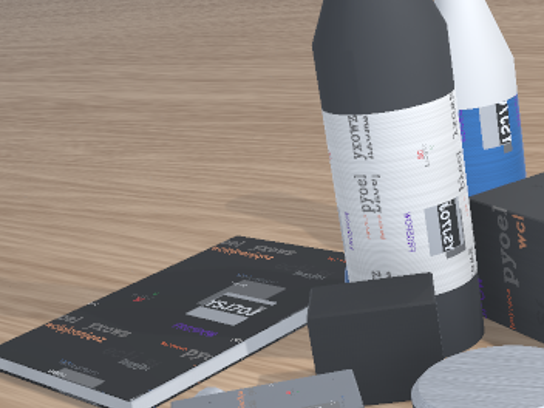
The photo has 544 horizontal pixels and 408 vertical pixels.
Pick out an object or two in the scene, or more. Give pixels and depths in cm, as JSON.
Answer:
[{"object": "book", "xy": [173, 325], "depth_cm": 80.5}]

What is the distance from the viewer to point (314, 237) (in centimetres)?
97.1

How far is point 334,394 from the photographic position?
1.704ft

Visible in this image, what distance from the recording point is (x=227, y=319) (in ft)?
2.621

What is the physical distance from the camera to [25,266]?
102.8 cm

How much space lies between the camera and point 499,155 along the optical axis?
80.6cm

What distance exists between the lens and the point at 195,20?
7.624 feet

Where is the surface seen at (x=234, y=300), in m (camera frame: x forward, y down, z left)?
(0.830, 0.065, 0.026)

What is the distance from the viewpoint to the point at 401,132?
2.220 feet

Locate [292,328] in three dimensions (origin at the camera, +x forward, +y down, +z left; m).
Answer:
(0.793, 0.080, -0.013)

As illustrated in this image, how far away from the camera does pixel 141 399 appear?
710 millimetres
